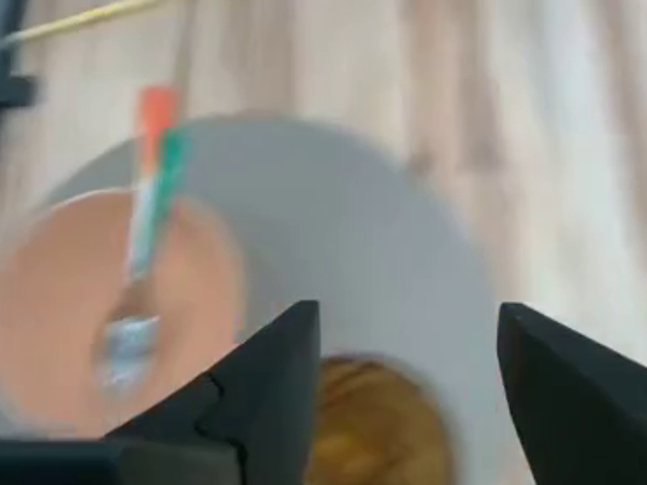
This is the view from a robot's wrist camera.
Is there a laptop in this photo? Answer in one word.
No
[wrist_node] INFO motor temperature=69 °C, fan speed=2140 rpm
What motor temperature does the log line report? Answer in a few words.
69 °C
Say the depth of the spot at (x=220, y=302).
That's 366 mm.
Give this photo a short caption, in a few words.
Gripper above colorful-handled utensils
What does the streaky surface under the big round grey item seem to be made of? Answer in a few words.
Wood or wood-look material
